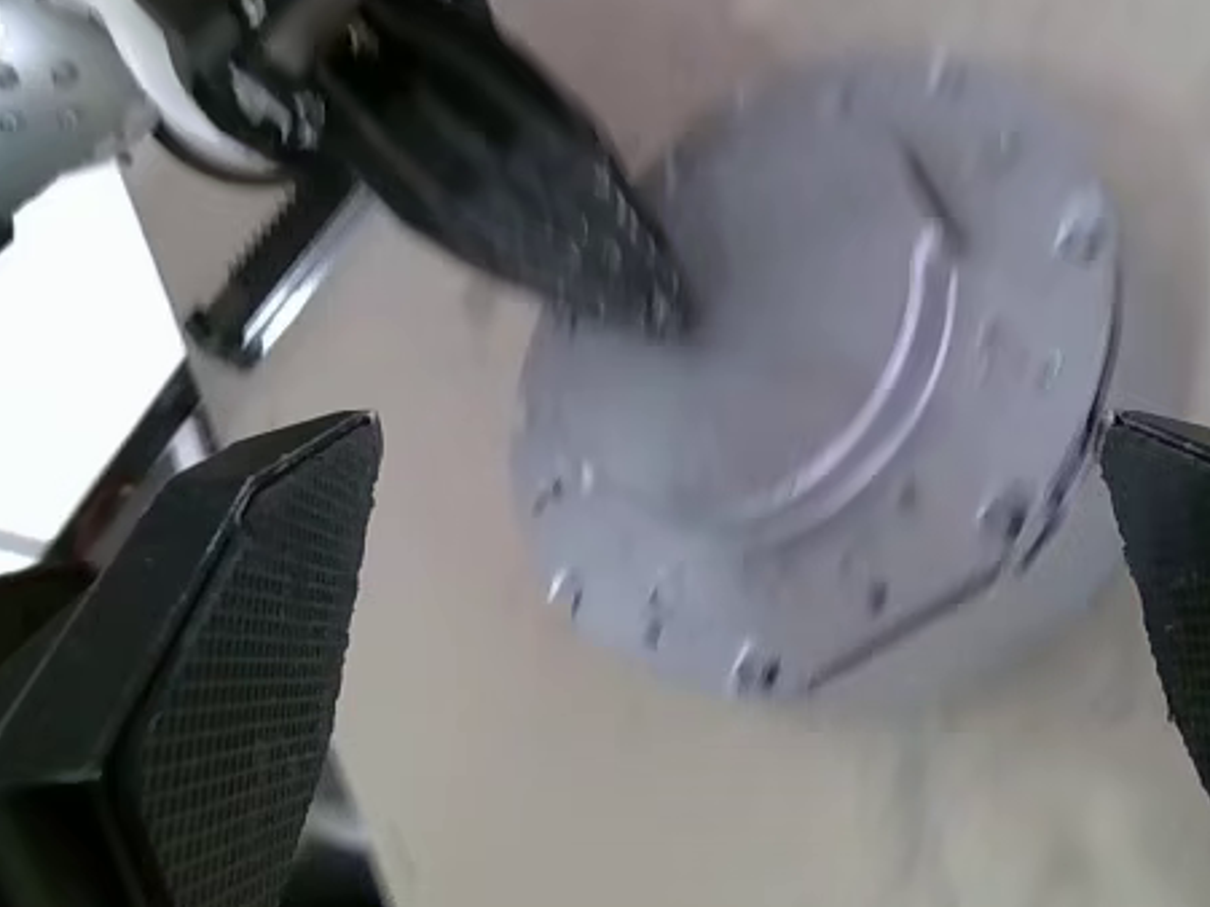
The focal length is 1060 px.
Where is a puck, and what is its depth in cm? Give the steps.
Pixel: (846, 398)
Edges: (813, 695), (820, 67)
Apparent size = √((820 − 813)² + (695 − 67)²) = 628 px
Actual size ≈ 9.1 cm
Depth = focal length × actual size / apparent size = 1060 × 9.1 / 628 = 15.4 cm
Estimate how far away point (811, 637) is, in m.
0.141
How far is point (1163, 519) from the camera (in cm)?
9.0
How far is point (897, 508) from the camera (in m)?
0.137
